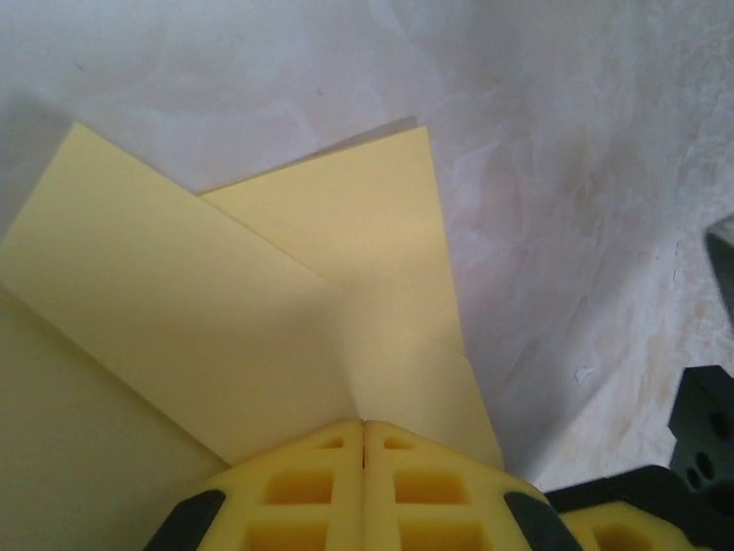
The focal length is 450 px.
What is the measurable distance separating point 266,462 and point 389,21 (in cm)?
8.7

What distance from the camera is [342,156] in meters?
0.087

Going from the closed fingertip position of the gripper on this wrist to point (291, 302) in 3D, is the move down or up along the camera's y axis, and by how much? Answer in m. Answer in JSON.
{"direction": "up", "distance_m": 0.030}

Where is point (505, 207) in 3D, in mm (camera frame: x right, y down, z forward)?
(41, -20, 125)

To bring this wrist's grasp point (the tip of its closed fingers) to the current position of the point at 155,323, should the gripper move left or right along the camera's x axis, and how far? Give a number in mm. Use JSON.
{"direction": "left", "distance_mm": 31}

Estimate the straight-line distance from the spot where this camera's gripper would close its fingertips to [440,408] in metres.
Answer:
0.028

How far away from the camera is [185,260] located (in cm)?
6.9

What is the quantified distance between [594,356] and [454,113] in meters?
0.123

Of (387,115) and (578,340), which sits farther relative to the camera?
(578,340)

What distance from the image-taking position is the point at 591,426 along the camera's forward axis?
18.3cm

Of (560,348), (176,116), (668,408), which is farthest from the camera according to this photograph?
(668,408)

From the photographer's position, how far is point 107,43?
0.059 metres

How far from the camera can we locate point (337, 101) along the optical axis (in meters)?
0.085

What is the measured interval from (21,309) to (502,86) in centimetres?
11.6

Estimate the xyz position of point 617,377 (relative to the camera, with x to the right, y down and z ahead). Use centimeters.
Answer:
(11.4, 4.3, 19.8)

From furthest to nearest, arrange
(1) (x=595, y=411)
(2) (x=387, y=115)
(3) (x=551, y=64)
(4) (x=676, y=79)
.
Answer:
(4) (x=676, y=79)
(1) (x=595, y=411)
(3) (x=551, y=64)
(2) (x=387, y=115)

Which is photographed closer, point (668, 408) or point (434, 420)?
point (434, 420)

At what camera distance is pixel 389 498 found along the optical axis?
2.48 inches

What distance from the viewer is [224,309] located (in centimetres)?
7.4

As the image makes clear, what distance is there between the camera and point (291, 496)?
0.074m

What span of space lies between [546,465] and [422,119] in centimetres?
12.9

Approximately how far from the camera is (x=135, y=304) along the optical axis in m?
0.065

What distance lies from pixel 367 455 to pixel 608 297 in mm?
147

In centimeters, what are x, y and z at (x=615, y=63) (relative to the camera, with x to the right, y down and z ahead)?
(9.4, -7.9, 16.5)

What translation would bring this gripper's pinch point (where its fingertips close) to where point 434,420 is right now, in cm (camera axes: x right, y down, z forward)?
(1.8, 0.1, 1.9)

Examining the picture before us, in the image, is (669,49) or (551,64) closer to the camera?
(551,64)

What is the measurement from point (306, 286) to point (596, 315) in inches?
5.43
